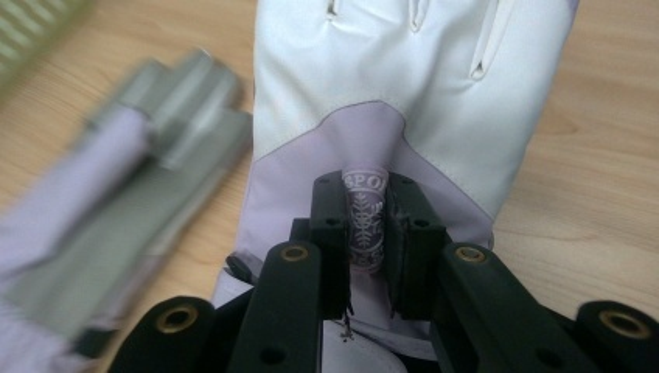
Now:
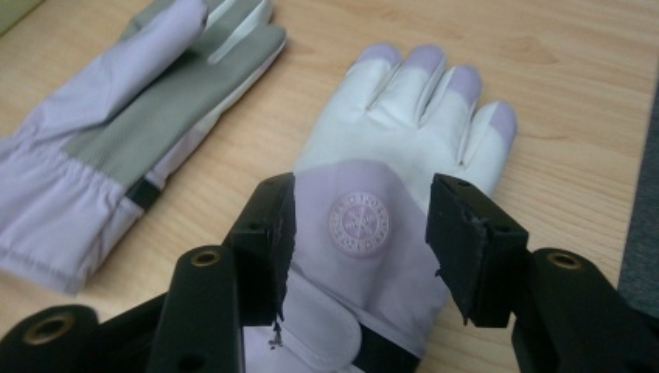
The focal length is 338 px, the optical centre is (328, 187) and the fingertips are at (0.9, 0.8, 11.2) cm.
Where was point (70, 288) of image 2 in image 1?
out of view
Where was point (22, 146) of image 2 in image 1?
out of view
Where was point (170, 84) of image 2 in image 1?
[120, 204]
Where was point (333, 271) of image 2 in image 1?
out of view
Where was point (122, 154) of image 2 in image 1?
[64, 300]
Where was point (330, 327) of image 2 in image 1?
out of view
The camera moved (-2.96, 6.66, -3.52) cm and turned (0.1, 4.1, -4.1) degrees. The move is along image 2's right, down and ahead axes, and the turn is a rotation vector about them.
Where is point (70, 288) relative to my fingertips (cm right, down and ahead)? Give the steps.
Match in image 1: out of view, so can't triangulate
Estimated depth ≈ 16.4 cm
Right of the camera = (x - centre x) · depth / focal length = (70 - 328) · 16.4 / 338 = -12.5 cm
Down from the camera = (y - centre y) · depth / focal length = (288 - 187) · 16.4 / 338 = 4.9 cm
Offset = (right, down, depth) - fingertips = (-12.5, 4.9, 16.4) - (0.9, 0.8, 11.2) = (-13.4, 4.1, 5.2) cm
Between the fingers? no
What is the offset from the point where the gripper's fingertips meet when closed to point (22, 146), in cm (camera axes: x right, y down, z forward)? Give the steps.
Match in image 1: out of view, so can't triangulate
Estimated depth ≈ 19.8 cm
Right of the camera ≈ -18.1 cm
Down from the camera ≈ -2.4 cm
Offset = (right, down, depth) - fingertips = (-18.1, -2.4, 19.8) - (0.9, 0.8, 11.2) = (-19.0, -3.2, 8.6) cm
Between the fingers? no
